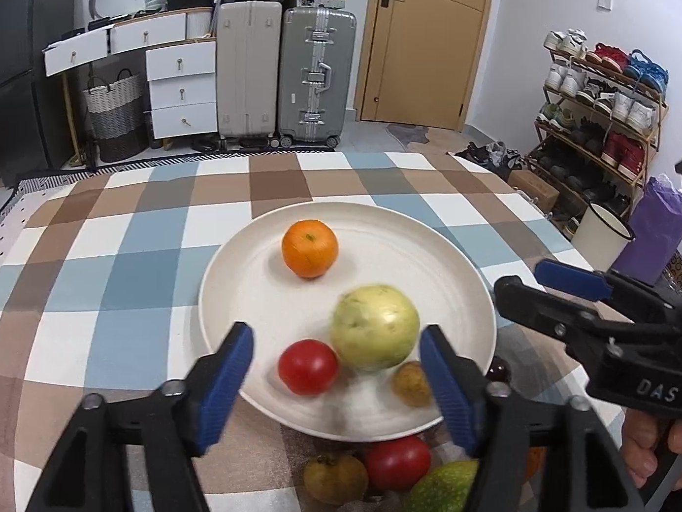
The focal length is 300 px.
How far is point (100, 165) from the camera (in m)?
1.307
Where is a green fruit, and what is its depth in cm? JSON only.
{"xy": [375, 326], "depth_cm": 15.0}
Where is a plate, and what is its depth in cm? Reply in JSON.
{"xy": [226, 280], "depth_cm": 20.7}
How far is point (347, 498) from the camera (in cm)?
10.8
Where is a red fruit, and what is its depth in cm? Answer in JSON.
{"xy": [308, 366], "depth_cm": 15.1}
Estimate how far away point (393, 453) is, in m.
0.122
